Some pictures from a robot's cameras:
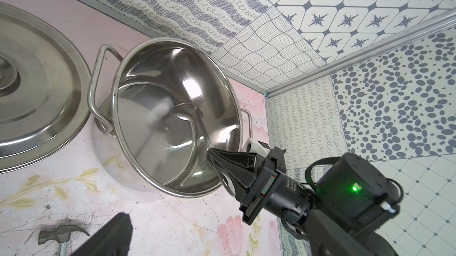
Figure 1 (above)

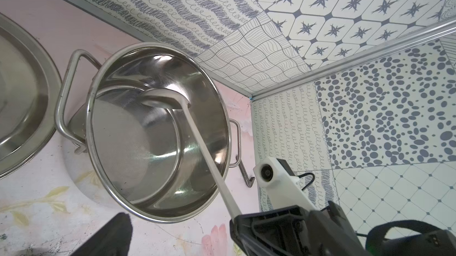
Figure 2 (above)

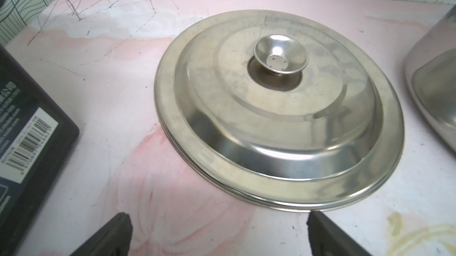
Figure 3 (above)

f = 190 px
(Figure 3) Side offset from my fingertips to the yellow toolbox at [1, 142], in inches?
left 4.7

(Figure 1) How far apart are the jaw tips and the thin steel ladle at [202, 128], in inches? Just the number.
15.8

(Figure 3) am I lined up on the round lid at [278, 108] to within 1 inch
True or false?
false

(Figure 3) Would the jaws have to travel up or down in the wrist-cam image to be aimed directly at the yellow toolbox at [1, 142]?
up

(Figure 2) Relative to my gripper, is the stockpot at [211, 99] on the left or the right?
left

